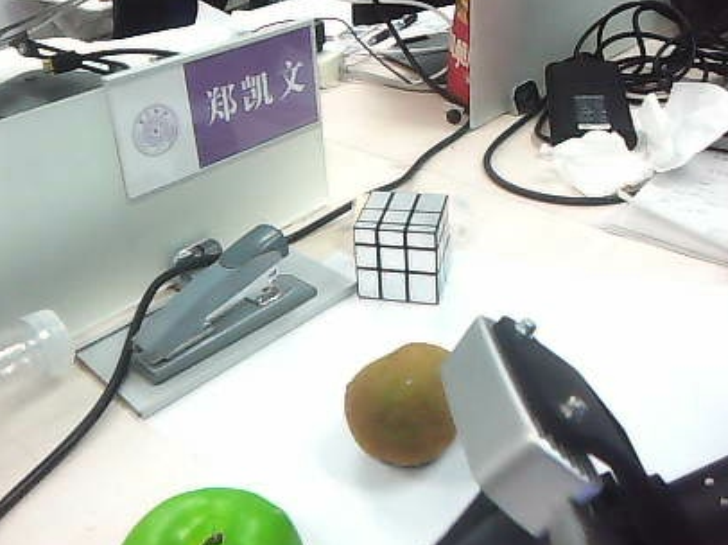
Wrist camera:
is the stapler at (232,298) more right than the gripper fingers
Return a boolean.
False
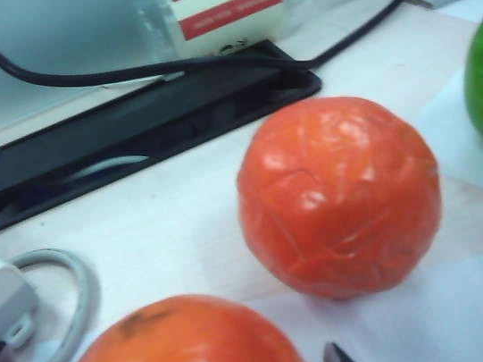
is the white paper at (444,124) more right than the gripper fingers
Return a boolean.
True
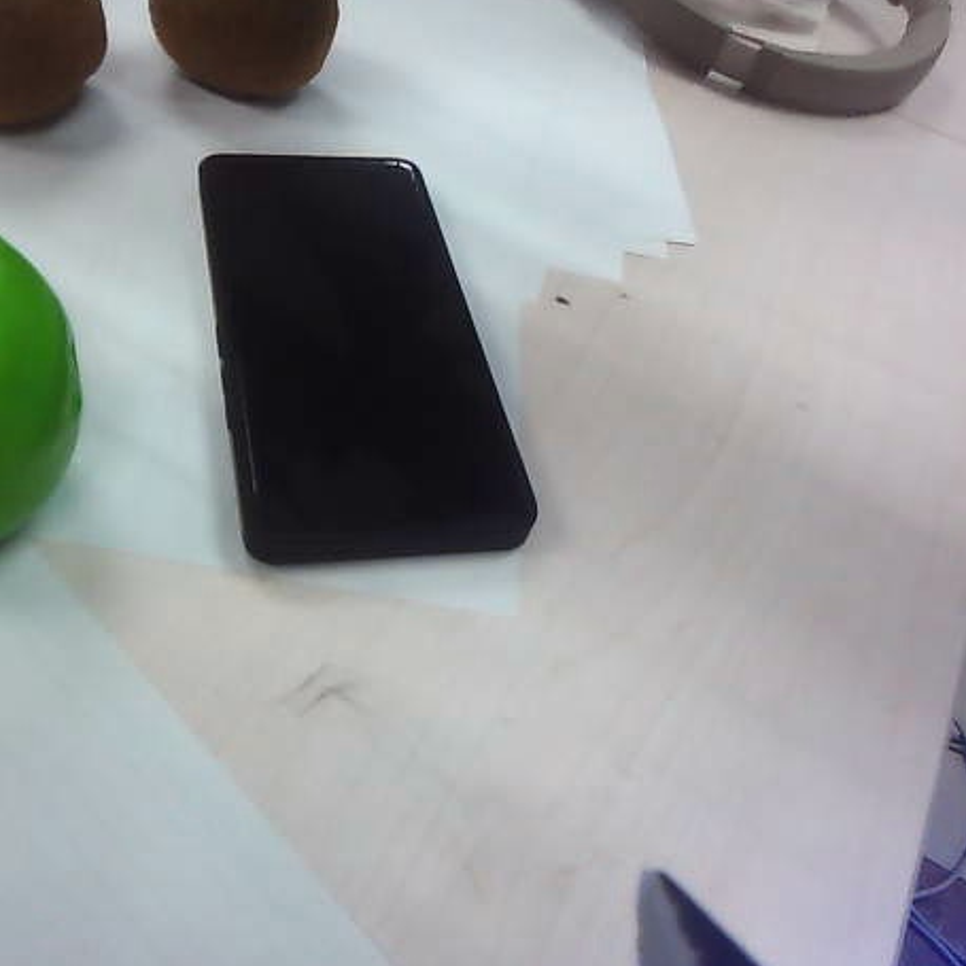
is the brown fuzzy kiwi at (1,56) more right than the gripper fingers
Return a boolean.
False
